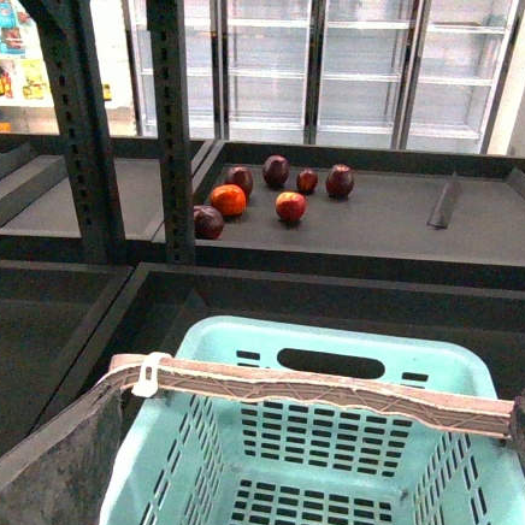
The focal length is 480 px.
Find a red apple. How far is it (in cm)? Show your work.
Location: (290, 204)
Endpoints: (285, 222), (294, 193)
Span in pixels = √((294 - 285)² + (222 - 193)²) = 30 px
Real span ≈ 7.6 cm
Depth = focal length · real span / span in pixels = 480 · 7.6 / 30 = 121.6 cm
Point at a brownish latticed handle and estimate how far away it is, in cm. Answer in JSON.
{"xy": [448, 412], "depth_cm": 27.8}
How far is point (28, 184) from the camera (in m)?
1.323
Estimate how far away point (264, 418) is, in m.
0.511
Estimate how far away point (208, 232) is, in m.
1.052
